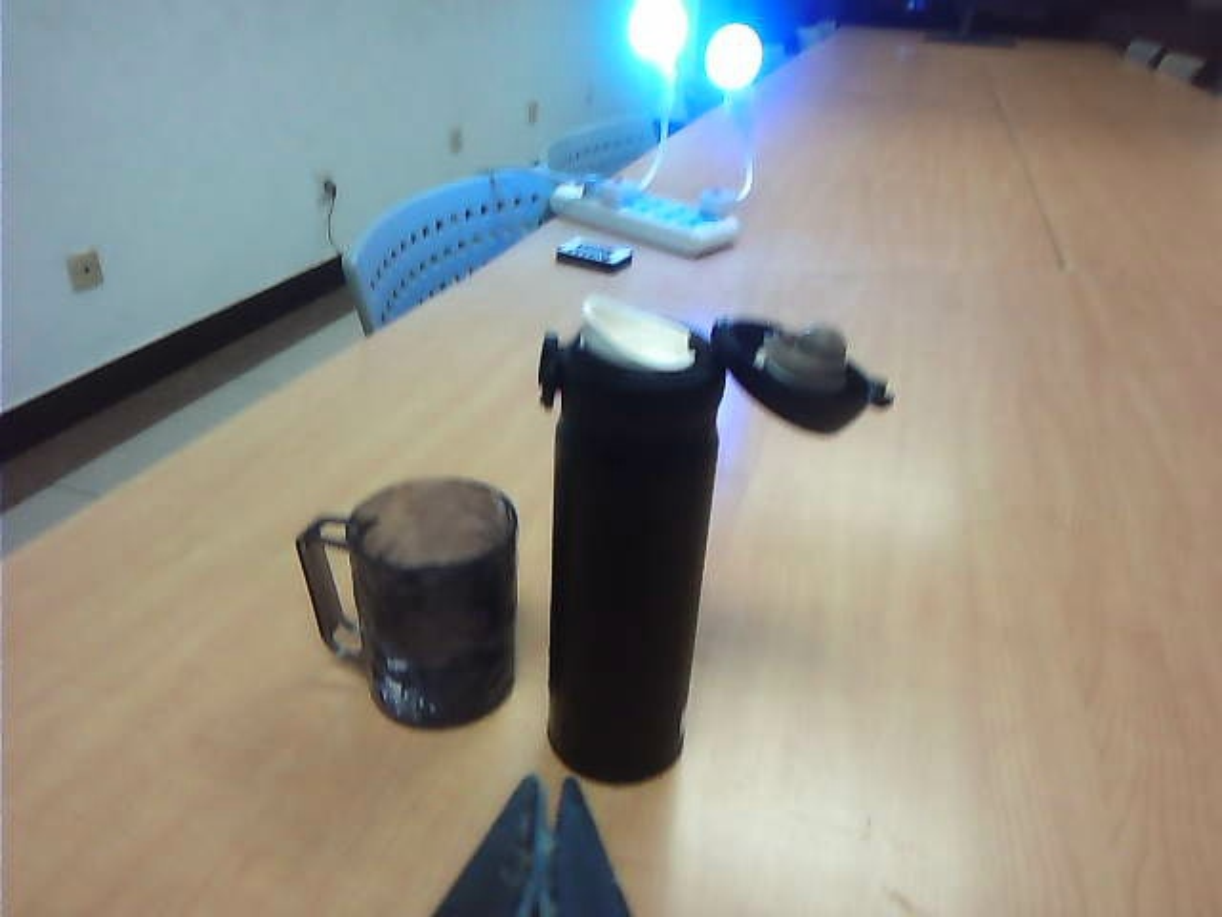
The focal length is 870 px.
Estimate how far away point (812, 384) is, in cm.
30.3
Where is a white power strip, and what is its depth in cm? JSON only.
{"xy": [669, 224], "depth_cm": 113.5}
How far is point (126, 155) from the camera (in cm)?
227.0
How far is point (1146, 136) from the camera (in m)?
2.09
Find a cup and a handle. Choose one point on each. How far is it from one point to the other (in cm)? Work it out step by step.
Cup: at (430, 545), depth ≈ 43.1 cm
Handle: at (312, 543), depth ≈ 41.4 cm
Difference across the image ≈ 5.2 cm
Depth difference = 43.1 - 41.4 = 1.7 cm
Total distance = √(difference across the image² + depth difference²) = √(5.2² + 1.7²) = 5.5 cm
